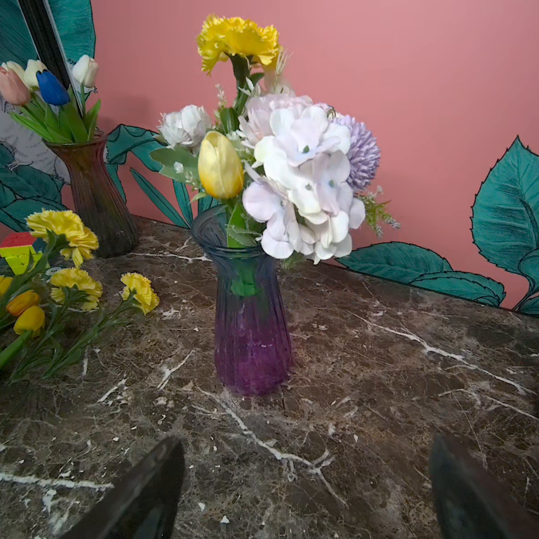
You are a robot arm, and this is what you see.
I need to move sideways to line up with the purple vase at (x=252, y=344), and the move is 0.063m left.
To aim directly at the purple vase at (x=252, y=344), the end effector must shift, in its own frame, down.
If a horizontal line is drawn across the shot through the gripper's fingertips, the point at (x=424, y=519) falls below it.
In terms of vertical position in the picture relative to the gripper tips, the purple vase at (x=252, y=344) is further up.
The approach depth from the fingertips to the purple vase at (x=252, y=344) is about 0.220m.
